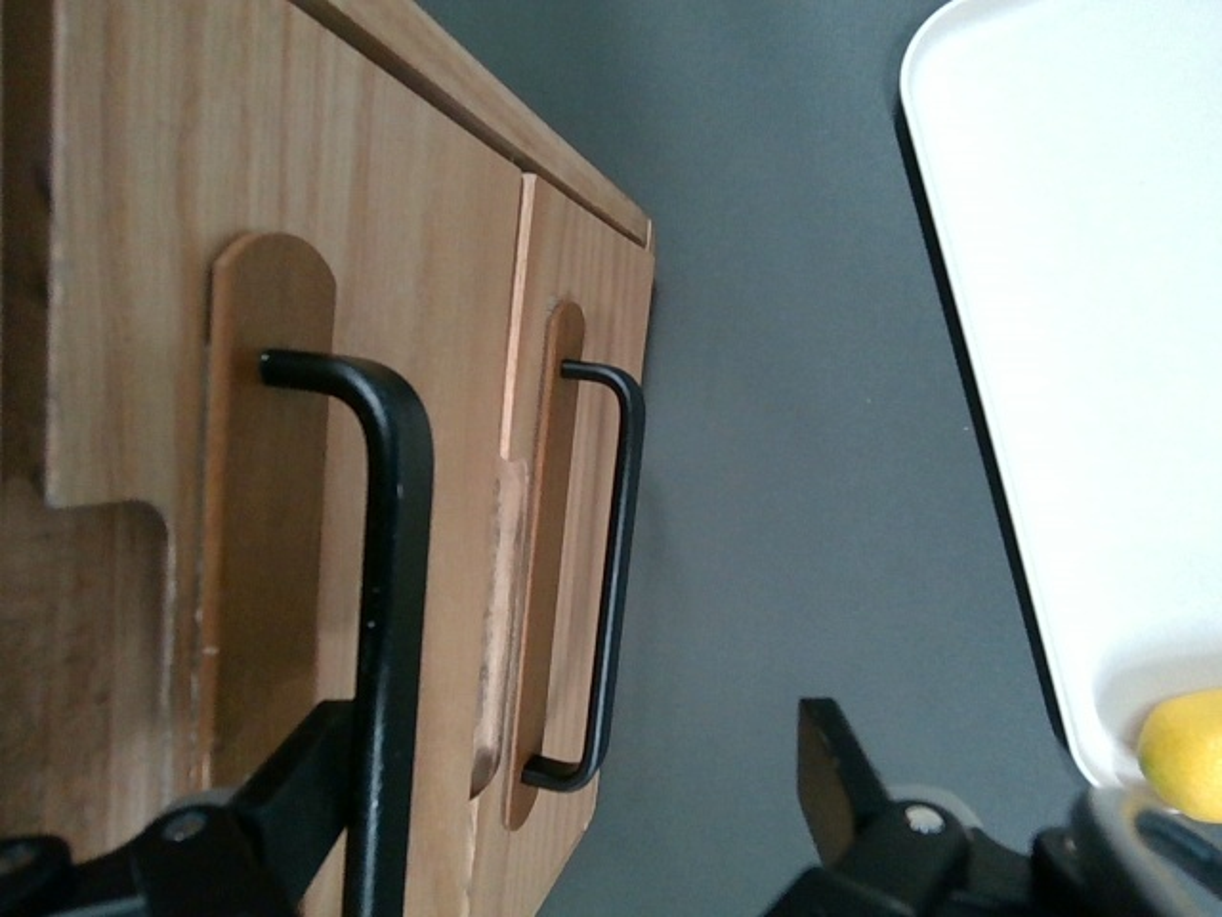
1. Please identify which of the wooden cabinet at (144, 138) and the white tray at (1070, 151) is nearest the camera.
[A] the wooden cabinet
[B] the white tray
A
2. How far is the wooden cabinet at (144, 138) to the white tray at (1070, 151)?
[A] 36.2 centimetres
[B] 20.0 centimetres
A
